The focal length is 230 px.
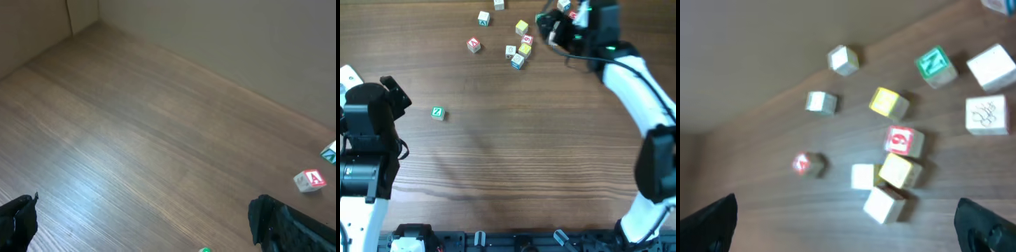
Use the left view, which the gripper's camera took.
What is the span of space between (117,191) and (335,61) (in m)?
0.463

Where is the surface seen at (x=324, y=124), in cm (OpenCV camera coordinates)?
(34.9, -0.4, 53.8)

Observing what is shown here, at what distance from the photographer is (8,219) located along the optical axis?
7.3 centimetres

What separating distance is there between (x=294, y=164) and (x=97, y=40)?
56.2 cm

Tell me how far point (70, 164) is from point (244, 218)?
31.4cm

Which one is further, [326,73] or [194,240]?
[326,73]

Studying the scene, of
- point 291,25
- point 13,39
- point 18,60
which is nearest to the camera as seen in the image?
point 291,25

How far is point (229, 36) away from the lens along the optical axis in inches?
20.31

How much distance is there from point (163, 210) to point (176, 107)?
0.226 metres

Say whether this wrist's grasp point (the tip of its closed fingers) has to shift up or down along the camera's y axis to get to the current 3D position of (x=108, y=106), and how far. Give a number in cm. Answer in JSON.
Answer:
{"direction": "up", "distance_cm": 7.6}

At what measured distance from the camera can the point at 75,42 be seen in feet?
1.967

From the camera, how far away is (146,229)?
13.94 inches

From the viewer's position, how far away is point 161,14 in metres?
0.565

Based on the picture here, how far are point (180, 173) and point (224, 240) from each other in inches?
5.02

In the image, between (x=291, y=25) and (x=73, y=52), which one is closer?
(x=291, y=25)

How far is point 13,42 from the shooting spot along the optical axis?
1.584ft

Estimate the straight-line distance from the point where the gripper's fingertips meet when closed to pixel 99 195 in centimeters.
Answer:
30.8

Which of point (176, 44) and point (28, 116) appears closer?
point (28, 116)

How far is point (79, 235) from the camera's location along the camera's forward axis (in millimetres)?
333

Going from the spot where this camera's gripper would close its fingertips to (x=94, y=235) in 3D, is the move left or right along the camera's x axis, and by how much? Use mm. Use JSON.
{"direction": "left", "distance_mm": 103}

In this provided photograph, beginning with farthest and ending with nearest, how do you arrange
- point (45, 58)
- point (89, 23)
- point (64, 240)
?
point (89, 23) > point (45, 58) > point (64, 240)

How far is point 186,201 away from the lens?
15.33 inches

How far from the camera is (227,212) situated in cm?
38.9

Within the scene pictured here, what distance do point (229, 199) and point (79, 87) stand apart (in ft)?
1.281

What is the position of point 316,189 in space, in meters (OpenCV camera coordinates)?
(0.266, 0.114, 0.432)

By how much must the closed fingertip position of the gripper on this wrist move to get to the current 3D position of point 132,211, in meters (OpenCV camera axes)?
(-0.050, 0.105, 0.272)

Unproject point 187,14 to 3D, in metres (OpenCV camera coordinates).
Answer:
(0.045, -0.257, 0.530)
